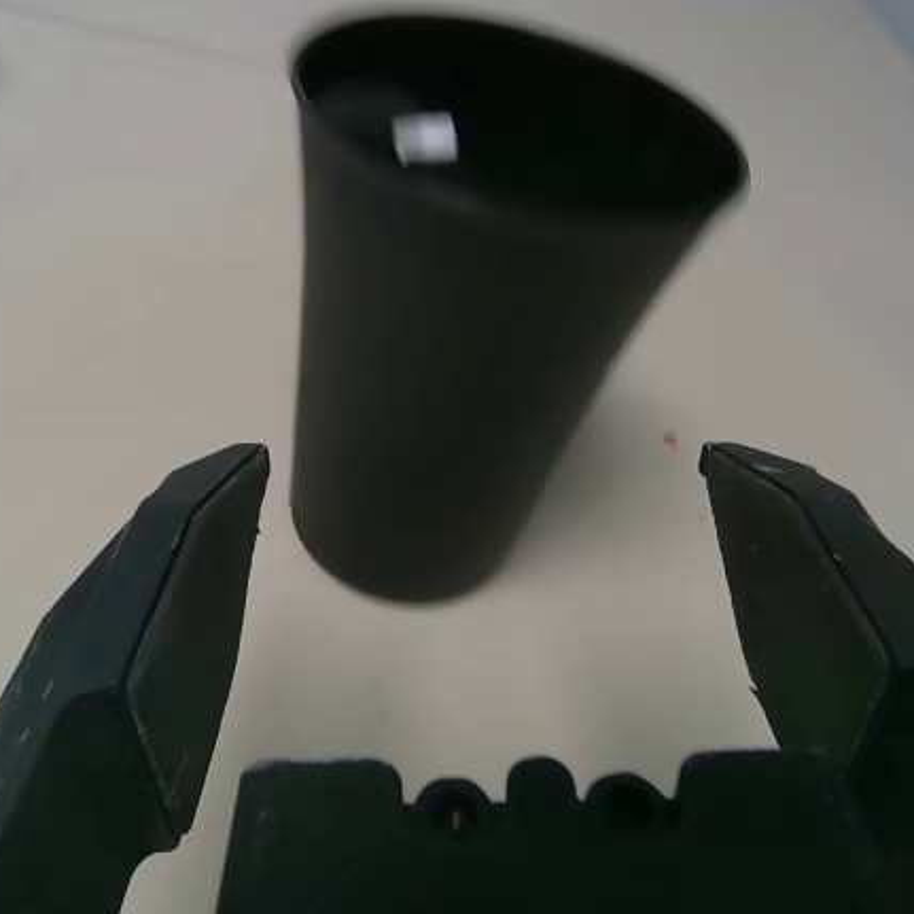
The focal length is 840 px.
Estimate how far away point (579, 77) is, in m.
0.18
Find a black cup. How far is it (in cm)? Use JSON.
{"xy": [473, 302], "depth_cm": 13.3}
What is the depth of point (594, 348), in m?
0.15
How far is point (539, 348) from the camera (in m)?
0.14
